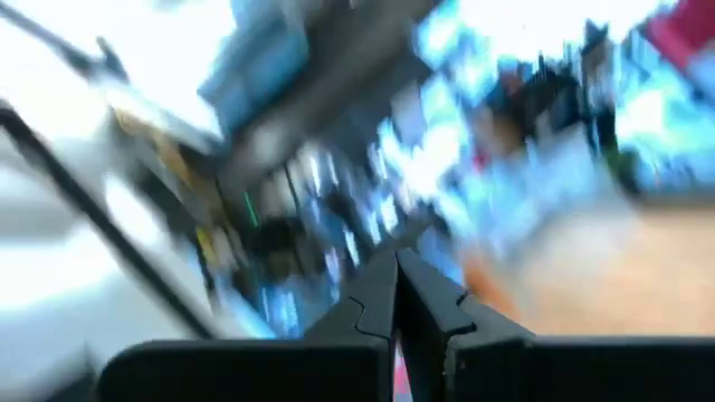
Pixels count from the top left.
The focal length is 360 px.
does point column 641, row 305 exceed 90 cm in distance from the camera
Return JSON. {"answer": false}
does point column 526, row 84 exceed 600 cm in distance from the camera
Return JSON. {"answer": false}
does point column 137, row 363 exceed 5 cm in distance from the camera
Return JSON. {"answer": false}
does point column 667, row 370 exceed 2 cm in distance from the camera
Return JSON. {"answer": true}
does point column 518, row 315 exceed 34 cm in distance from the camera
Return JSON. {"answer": true}
